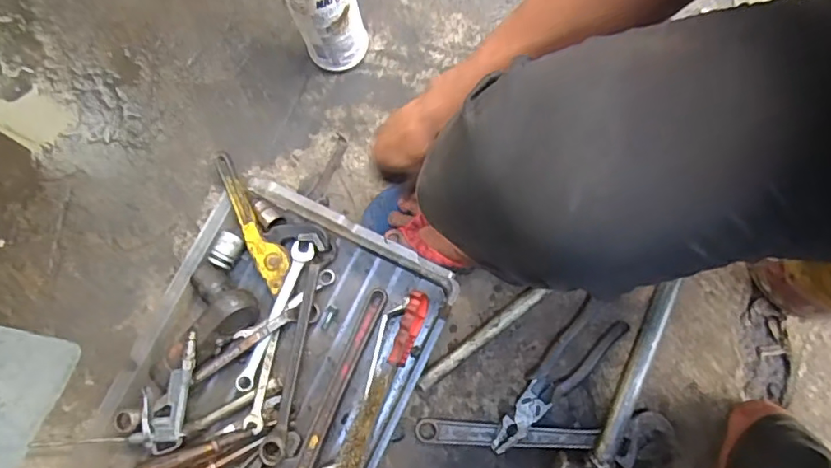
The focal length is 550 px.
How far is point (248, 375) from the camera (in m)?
0.686
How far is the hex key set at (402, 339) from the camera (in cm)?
68.4
